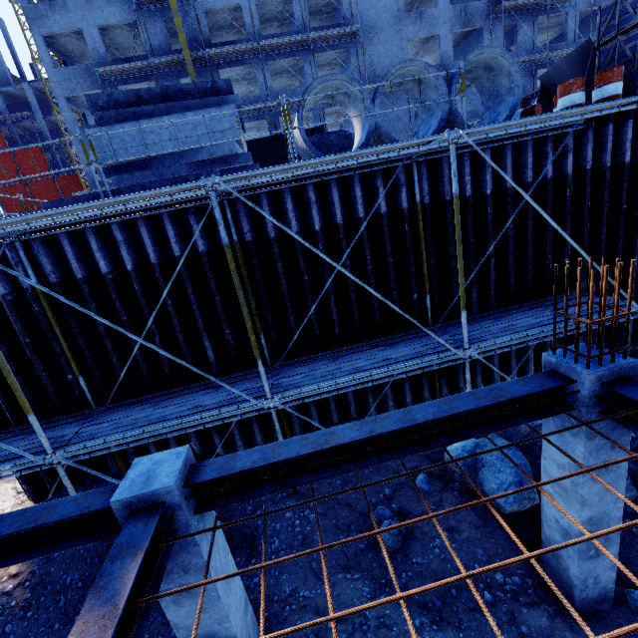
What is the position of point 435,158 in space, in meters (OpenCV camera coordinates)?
(2.54, -3.52, 6.97)

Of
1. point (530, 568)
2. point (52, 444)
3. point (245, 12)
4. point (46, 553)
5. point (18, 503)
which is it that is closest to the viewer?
point (46, 553)

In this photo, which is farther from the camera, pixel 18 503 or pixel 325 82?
pixel 18 503

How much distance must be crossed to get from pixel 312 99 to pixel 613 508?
29.5ft

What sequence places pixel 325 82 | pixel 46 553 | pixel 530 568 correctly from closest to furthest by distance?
pixel 46 553 → pixel 530 568 → pixel 325 82

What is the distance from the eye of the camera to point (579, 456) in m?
3.78

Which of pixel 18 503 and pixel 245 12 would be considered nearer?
pixel 18 503

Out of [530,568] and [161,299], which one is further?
[161,299]

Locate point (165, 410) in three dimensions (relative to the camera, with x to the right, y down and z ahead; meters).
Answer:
(-3.13, 1.87, 6.54)

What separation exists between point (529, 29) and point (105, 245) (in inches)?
1558

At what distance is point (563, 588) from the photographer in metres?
4.64

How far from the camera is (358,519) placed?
20.0 feet

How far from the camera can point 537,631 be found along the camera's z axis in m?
4.37

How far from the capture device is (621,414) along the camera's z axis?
10.3 ft

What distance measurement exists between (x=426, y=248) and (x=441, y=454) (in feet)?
15.1

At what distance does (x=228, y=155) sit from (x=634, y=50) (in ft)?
35.3

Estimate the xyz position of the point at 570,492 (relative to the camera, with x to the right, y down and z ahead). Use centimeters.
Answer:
(321, 222, 407)

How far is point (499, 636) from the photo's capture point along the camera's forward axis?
5.91 feet

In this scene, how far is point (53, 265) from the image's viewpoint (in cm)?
642

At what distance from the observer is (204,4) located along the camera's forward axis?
80.1 feet

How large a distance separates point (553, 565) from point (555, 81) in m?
17.3

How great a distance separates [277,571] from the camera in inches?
220

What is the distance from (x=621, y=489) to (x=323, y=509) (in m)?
4.66
